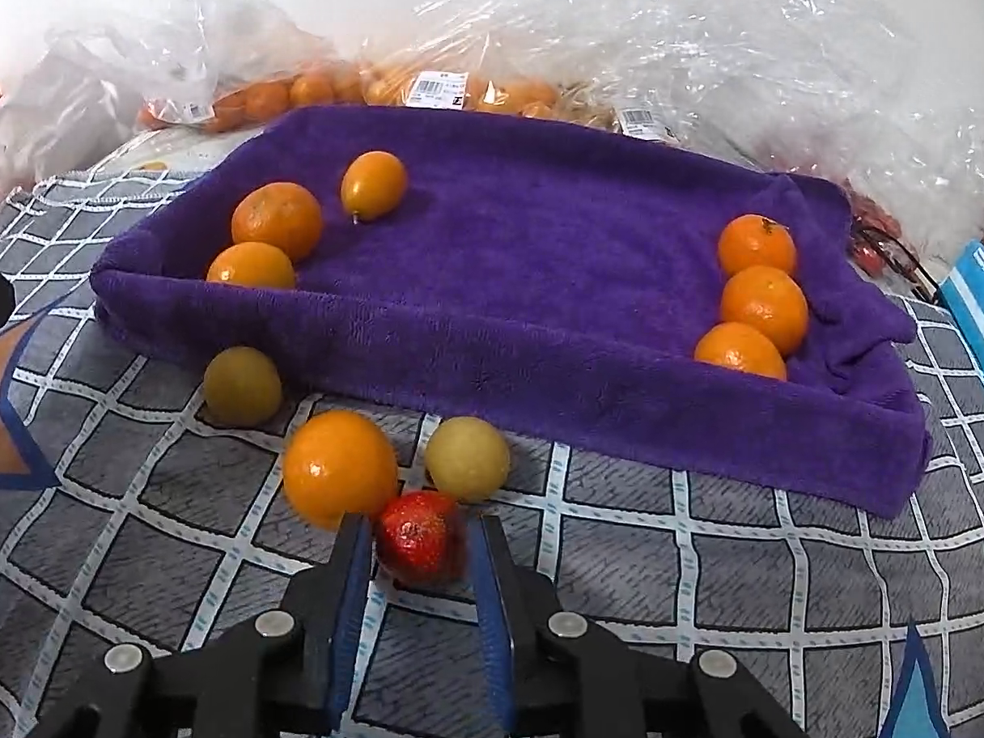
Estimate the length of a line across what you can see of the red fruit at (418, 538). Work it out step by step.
True size ≈ 2.4 cm
Edges: (417, 490), (420, 585)
Size in pixels = √((420 − 417)² + (585 − 490)²) = 95 px
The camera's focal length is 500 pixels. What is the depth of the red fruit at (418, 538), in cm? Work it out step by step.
Distance from the camera = focal length × true size / size in pixels = 500 × 2.4 / 95 = 12.6 cm
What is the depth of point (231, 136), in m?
0.354
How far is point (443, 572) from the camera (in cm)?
11.6
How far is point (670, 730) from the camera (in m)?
0.061
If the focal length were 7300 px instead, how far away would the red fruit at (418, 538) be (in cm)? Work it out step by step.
Distance from the camera = focal length × true size / size in pixels = 7300 × 2.4 / 95 = 184.4 cm
